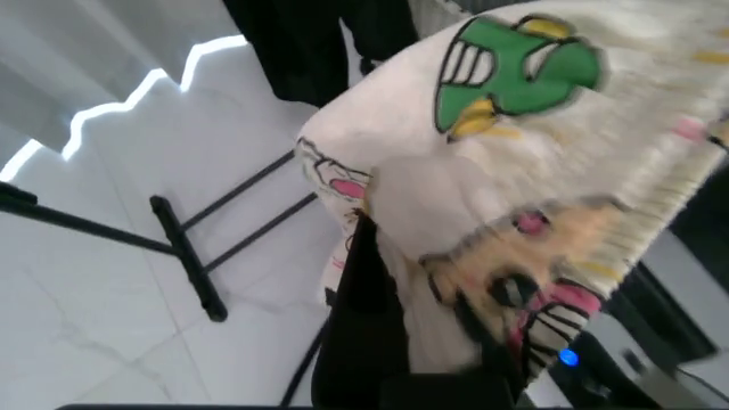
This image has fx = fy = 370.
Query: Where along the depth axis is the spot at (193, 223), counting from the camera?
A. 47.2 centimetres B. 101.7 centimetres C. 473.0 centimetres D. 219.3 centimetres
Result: B. 101.7 centimetres
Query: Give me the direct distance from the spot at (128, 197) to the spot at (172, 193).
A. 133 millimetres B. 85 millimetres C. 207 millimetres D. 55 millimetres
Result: A. 133 millimetres
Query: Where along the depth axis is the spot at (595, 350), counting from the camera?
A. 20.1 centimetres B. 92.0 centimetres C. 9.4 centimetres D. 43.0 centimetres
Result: D. 43.0 centimetres
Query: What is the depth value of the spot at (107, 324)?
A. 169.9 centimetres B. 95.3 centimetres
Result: B. 95.3 centimetres
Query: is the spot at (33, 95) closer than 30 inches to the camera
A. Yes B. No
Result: B. No
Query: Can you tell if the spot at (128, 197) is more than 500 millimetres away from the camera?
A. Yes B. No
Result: A. Yes
